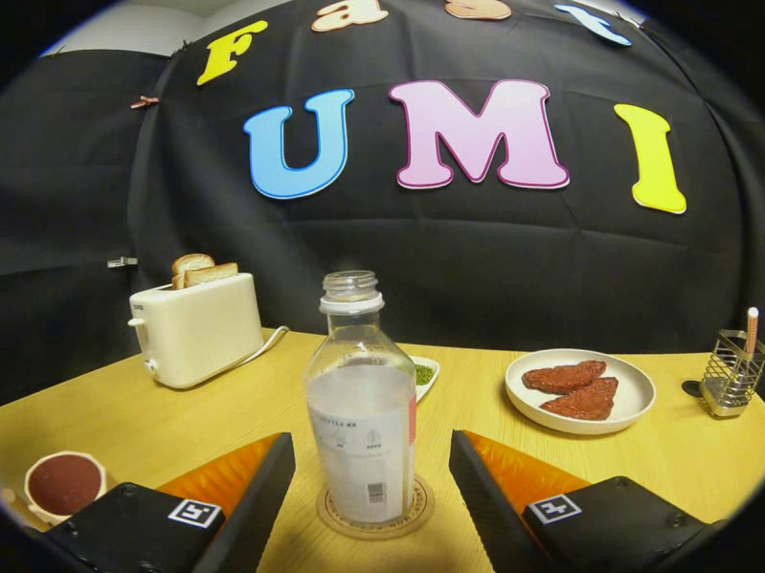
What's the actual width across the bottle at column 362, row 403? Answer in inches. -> ~2.0 inches
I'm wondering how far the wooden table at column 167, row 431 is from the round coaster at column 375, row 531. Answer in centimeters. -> ~29.1 centimeters
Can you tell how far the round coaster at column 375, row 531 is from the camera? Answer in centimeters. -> ~15.4 centimeters
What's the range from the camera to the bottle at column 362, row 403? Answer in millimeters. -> ~128 millimeters
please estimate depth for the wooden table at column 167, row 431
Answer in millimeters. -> ~293 millimeters
